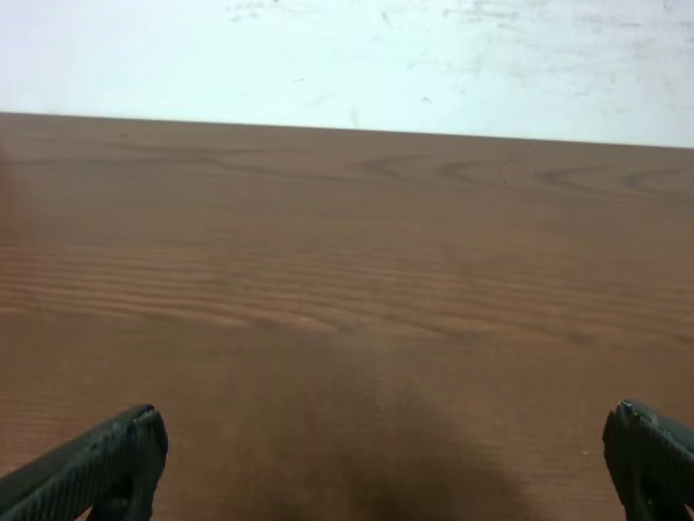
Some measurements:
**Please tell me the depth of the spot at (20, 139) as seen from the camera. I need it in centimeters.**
58.6 centimeters

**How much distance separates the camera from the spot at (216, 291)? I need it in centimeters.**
36.4 centimeters

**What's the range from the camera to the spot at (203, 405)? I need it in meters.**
0.285 meters

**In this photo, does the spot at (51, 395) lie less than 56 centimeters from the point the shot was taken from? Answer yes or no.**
Yes

